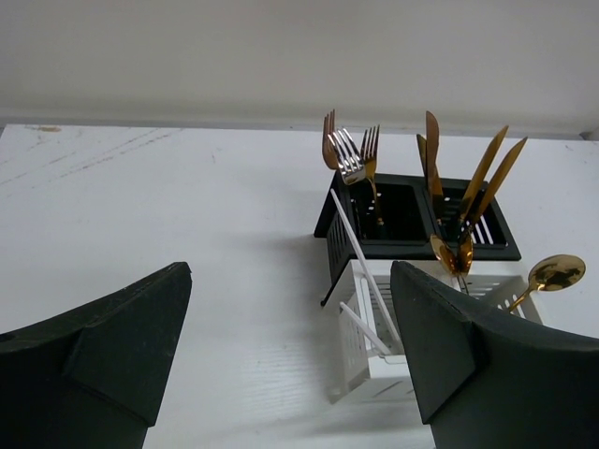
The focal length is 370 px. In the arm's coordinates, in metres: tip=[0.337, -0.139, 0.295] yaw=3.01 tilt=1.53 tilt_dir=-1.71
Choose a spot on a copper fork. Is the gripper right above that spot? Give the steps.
Copper fork: pixel (369, 150)
Spot straight below the gripper: (249, 409)
Offset right in the image ~ 0.096 m
Offset up in the image ~ 0.214 m
Image right, in the arm's axes = (cos(yaw), sin(yaw)) = (cos(3.01), sin(3.01)) = (-0.991, 0.131)
Image up, in the arm's axes = (-sin(yaw), cos(yaw)) = (-0.131, -0.991)
Move = offset right * image right + offset up * image up = 0.096 * (-0.991, 0.131) + 0.214 * (-0.131, -0.991) = (-0.123, -0.199) m
Target = tip + move = (0.337, -0.139) + (-0.123, -0.199) = (0.214, -0.338) m
Distance to move = sqrt((-0.123)**2 + (-0.199)**2) = 0.234 m
Lined up (within 0.02 m)? 0.234 >= 0.02, so no
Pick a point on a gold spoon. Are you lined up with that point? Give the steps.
Gold spoon: pixel (558, 271)
Spot straight below the gripper: (249, 409)
Offset right in the image ~ 0.262 m
Offset up in the image ~ 0.089 m
Image right, in the arm's axes = (cos(yaw), sin(yaw)) = (cos(3.01), sin(3.01)) = (-0.991, 0.131)
Image up, in the arm's axes = (-sin(yaw), cos(yaw)) = (-0.131, -0.991)
Move = offset right * image right + offset up * image up = 0.262 * (-0.991, 0.131) + 0.089 * (-0.131, -0.991) = (-0.271, -0.054) m
Target = tip + move = (0.337, -0.139) + (-0.271, -0.054) = (0.066, -0.193) m
Distance to move = sqrt((-0.271)**2 + (-0.054)**2) = 0.276 m
Lined up (within 0.02 m)? 0.276 >= 0.02, so no
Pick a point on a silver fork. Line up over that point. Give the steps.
Silver fork: pixel (352, 168)
Spot straight below the gripper: (249, 409)
Offset right in the image ~ 0.080 m
Offset up in the image ~ 0.197 m
Image right, in the arm's axes = (cos(yaw), sin(yaw)) = (cos(3.01), sin(3.01)) = (-0.991, 0.131)
Image up, in the arm's axes = (-sin(yaw), cos(yaw)) = (-0.131, -0.991)
Move = offset right * image right + offset up * image up = 0.080 * (-0.991, 0.131) + 0.197 * (-0.131, -0.991) = (-0.105, -0.185) m
Target = tip + move = (0.337, -0.139) + (-0.105, -0.185) = (0.232, -0.324) m
Distance to move = sqrt((-0.105)**2 + (-0.185)**2) = 0.213 m
Lined up before moving (within 0.02 m)? 0.213 >= 0.02, so no
